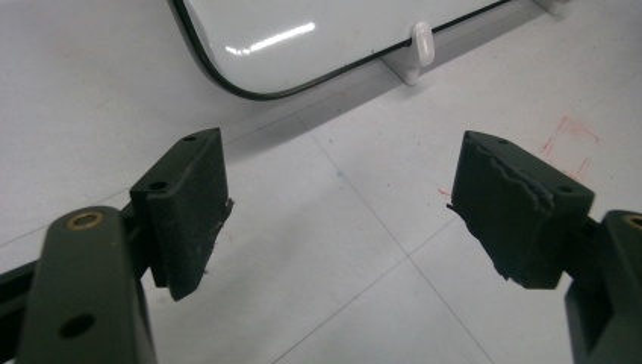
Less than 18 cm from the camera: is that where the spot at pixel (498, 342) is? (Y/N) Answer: Y
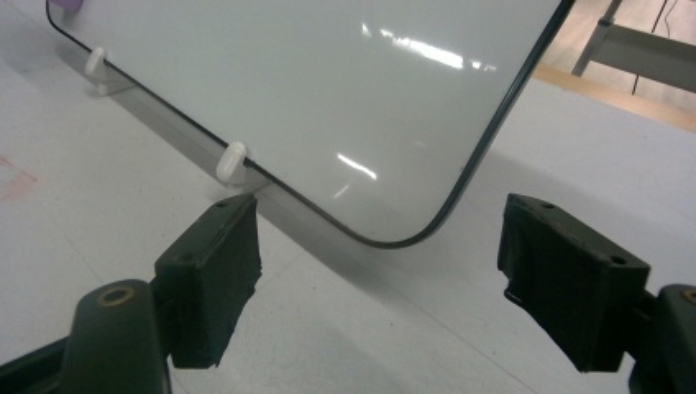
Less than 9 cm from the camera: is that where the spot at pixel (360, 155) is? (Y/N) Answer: N
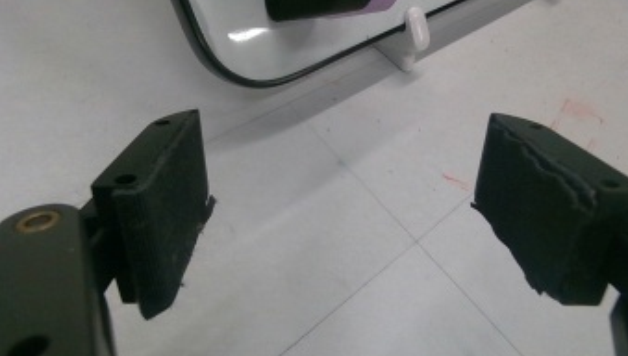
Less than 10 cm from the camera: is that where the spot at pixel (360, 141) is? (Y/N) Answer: N
